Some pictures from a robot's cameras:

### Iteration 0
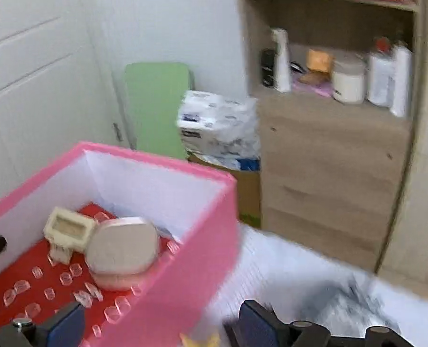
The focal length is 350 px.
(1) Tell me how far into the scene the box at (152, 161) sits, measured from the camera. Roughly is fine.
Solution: It's roughly 35 cm from the lens.
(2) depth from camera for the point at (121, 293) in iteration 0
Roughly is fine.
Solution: Approximately 31 cm.

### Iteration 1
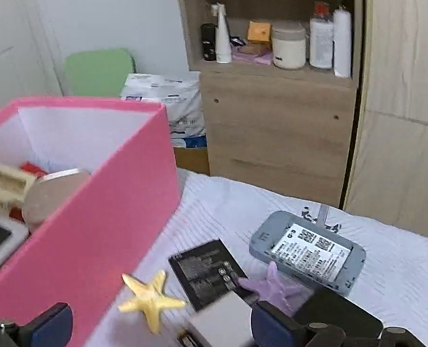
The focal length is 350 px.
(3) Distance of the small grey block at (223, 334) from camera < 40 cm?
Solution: Yes.
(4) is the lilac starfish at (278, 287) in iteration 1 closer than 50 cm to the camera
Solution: Yes.
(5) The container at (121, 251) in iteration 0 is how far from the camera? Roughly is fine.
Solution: 33 cm, roughly.
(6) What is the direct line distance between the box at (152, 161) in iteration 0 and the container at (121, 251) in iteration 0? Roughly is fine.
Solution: It's about 9 cm.
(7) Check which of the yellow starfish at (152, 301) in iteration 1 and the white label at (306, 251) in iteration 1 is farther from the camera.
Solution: The white label, it's more distant.
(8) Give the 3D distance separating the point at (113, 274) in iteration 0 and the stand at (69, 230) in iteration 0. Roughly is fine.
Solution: approx 8 cm
